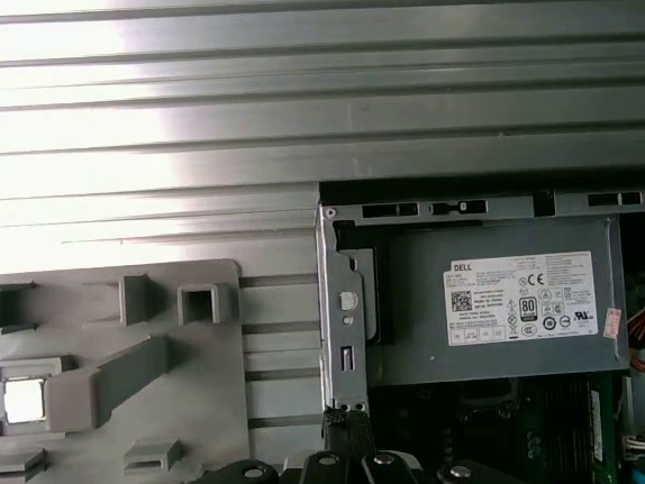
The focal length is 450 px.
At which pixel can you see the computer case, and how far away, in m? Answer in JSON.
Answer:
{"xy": [327, 316], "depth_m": 0.208}

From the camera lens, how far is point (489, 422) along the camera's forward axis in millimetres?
358

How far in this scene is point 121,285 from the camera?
0.332 metres

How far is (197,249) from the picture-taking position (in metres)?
0.379

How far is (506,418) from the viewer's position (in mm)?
359

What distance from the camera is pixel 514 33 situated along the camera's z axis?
1.296 feet

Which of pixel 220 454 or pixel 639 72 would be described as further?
pixel 639 72

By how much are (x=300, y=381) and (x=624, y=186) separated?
272 mm

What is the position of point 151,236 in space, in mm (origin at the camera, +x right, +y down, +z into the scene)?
(-146, -5, 379)

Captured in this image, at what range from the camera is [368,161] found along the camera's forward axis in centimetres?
38.6

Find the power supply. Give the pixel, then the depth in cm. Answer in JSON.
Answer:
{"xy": [501, 308], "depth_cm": 22.4}

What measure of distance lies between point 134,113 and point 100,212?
3.54 inches

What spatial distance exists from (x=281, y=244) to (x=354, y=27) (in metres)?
0.201

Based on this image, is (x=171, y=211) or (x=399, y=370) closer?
(x=399, y=370)

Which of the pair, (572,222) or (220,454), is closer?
(572,222)

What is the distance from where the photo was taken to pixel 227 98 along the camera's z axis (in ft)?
1.267

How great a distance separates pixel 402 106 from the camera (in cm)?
38.9

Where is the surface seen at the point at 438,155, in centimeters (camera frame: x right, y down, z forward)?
(10.1, -7.5, 38.8)

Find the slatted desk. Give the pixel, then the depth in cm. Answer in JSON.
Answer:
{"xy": [300, 90], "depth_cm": 38.8}

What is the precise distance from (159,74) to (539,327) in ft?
1.163

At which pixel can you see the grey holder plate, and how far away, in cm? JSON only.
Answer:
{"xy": [221, 428], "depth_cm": 36.5}
